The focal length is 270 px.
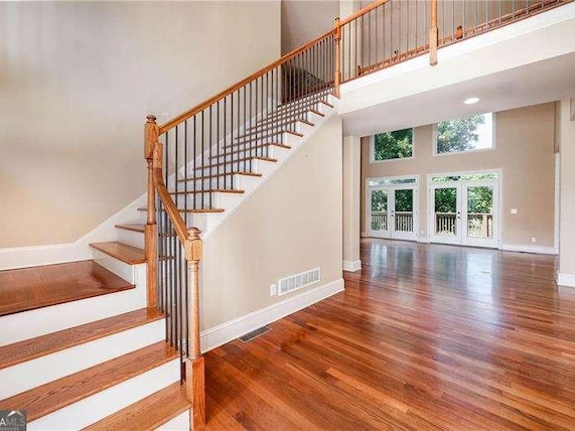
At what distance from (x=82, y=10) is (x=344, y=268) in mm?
5211

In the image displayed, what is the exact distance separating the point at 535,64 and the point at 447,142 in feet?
21.0

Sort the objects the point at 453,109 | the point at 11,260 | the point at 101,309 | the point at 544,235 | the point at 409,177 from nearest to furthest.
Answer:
the point at 101,309 < the point at 11,260 < the point at 453,109 < the point at 544,235 < the point at 409,177

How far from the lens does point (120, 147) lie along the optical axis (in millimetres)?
3222

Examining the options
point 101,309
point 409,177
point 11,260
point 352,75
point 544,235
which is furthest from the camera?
point 409,177

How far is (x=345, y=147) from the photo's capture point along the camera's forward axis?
17.3 feet

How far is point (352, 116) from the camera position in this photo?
4.09m

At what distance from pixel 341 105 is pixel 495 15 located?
524 centimetres

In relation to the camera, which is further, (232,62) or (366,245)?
(366,245)

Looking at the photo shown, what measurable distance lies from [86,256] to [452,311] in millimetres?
4240

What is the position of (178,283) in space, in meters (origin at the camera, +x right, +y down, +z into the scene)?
(-0.77, 0.48, 1.94)

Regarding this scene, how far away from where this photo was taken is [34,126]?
8.92 feet

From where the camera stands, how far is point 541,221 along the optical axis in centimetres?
700

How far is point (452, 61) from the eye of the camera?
3.03 m

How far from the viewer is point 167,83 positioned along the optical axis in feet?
11.8

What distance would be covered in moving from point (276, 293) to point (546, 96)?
4183 millimetres

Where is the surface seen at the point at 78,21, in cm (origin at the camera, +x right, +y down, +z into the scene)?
(-225, -208, 292)

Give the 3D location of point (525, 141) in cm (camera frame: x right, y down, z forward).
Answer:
(622, -194, 717)

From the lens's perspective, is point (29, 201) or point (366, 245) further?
point (366, 245)

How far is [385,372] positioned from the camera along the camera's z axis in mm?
2110

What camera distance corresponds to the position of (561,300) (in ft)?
11.8

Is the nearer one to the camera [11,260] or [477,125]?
[11,260]

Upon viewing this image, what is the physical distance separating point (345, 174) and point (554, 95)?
2.94m
